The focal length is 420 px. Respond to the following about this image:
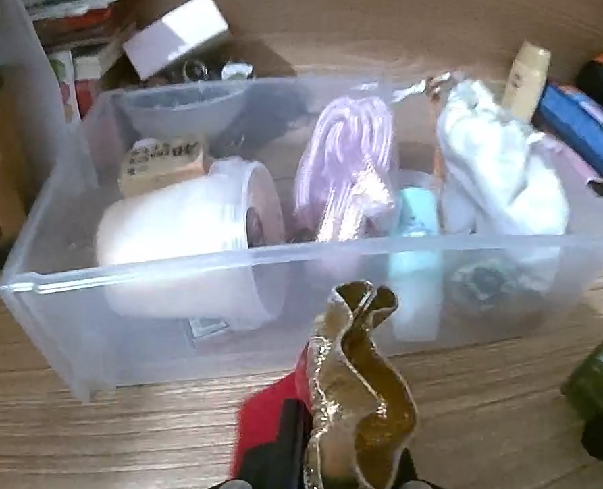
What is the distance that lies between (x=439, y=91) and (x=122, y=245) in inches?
7.00

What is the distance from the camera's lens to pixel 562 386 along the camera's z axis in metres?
0.172

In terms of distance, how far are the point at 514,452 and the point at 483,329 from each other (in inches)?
2.39

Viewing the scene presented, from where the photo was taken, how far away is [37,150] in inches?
9.78

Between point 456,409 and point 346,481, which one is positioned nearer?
point 346,481

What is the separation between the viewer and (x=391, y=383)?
8.4 cm

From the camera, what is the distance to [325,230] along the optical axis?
0.589 ft

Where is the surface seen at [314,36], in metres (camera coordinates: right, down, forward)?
(0.009, -0.189, 0.343)

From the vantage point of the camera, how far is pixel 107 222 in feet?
0.510

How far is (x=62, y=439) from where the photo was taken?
144 mm

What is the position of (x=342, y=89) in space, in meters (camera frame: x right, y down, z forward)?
(0.024, -0.098, 0.247)

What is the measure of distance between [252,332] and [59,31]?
218mm

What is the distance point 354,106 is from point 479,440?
183 millimetres

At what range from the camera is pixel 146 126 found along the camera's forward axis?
0.241 meters

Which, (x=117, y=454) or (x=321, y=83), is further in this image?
(x=321, y=83)

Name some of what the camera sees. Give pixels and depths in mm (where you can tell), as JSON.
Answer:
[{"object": "small red drawstring pouch", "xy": [362, 404], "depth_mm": 78}, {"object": "clear plastic bin", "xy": [260, 269]}]

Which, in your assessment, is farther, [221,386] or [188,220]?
[221,386]

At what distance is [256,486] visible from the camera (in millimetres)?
74
